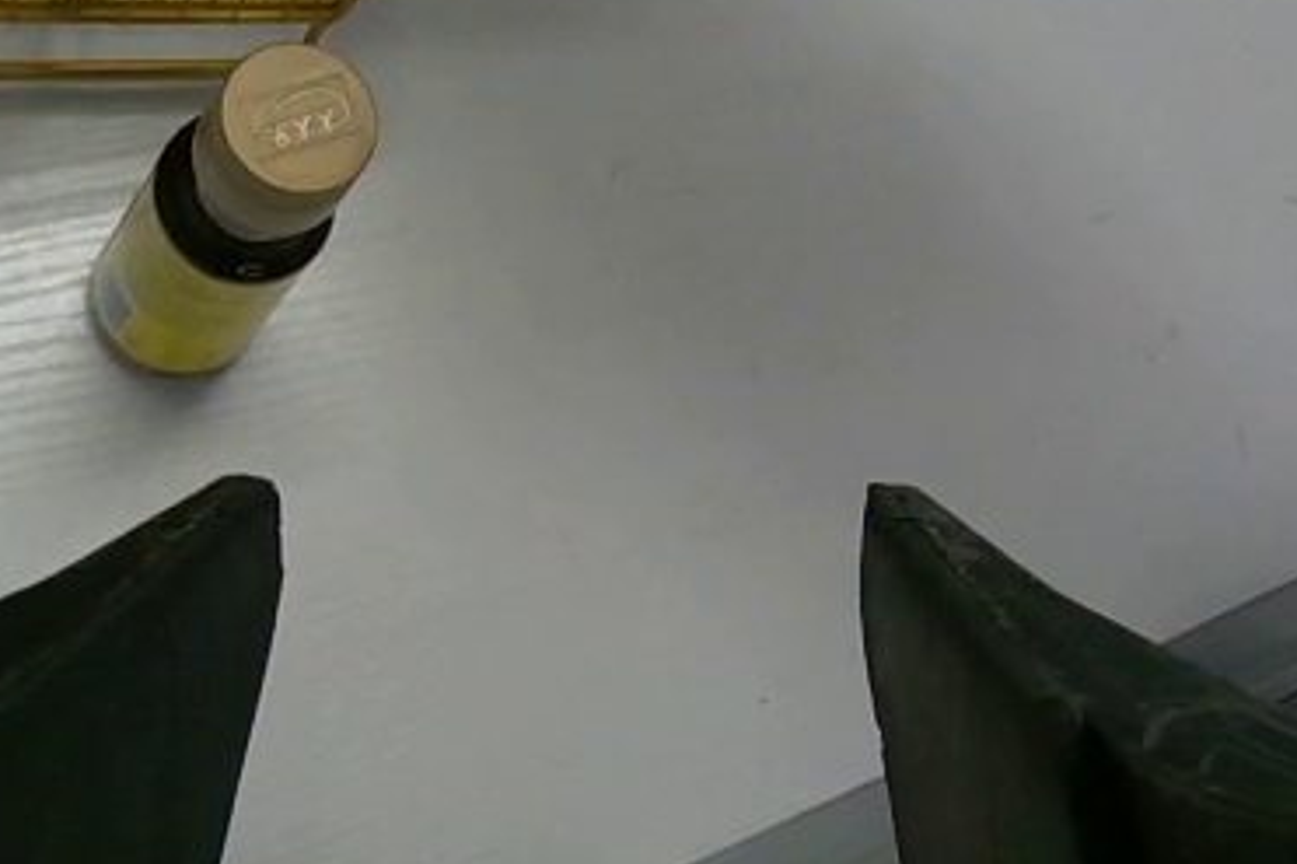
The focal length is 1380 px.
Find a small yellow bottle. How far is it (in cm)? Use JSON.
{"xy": [232, 215], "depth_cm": 24.9}
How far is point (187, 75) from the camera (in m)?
0.381
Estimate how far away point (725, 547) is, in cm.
42.8
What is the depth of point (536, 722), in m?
0.391
